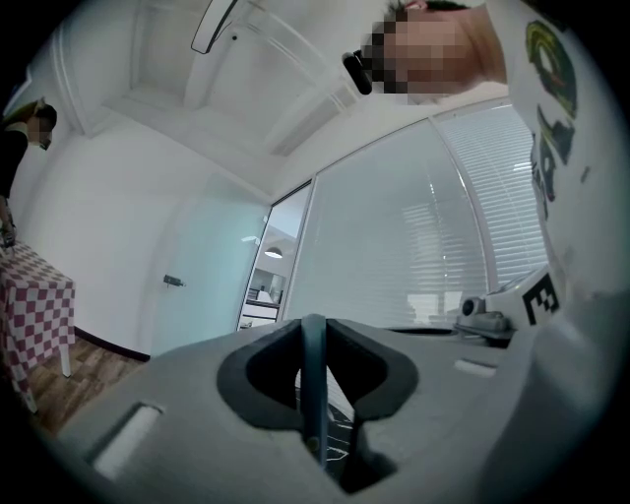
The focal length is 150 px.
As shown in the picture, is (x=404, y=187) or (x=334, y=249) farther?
(x=334, y=249)

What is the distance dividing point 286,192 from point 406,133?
4.855ft

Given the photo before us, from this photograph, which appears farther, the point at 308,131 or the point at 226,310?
the point at 308,131

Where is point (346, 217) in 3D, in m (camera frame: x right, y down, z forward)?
(0.207, -0.218, 0.970)

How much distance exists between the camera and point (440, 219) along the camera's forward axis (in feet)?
1.80

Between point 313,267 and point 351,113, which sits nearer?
point 313,267

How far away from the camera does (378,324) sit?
590mm

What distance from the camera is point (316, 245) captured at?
3.526ft

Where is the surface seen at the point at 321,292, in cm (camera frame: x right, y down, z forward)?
(3.9, 26.5, 88.3)

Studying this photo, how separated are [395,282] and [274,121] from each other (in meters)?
2.88

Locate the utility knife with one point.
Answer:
[313,385]

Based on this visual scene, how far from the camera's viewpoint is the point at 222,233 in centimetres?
166.1

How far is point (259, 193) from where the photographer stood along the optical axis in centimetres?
206.6

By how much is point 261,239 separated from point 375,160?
1712mm

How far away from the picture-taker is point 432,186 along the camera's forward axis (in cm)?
61.0

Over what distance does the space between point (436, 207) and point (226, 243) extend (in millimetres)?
2009

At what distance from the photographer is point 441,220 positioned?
1.783 feet

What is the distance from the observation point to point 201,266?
1.44 m
